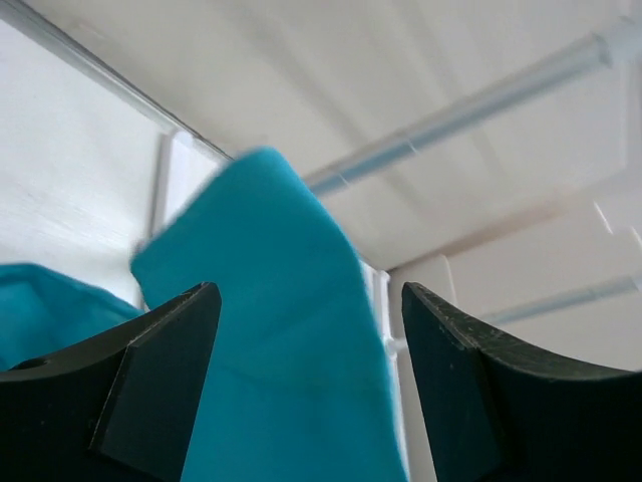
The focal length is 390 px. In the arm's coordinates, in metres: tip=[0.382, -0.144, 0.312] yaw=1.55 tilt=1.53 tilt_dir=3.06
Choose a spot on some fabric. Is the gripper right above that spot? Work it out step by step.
Fabric: pixel (295, 407)
Where the gripper would land: left of the image
Offset right in the image ≈ 0.052 m
Offset up in the image ≈ -0.027 m
Image right, in the arm's axes = (cos(yaw), sin(yaw)) = (cos(1.55), sin(1.55)) = (0.021, 1.000)
Image up, in the arm's axes = (-sin(yaw), cos(yaw)) = (-1.000, 0.021)
Move = offset right × image right + offset up × image up = 0.052 × (0.021, 1.000) + (-0.027) × (-1.000, 0.021) = (0.028, 0.051) m
New position = tip + move = (0.382, -0.144) + (0.028, 0.051) = (0.410, -0.093) m
Distance to move = √(0.028² + 0.051²) = 0.058 m
Lined up (within 0.02 m)? 0.058 ≥ 0.02, so no
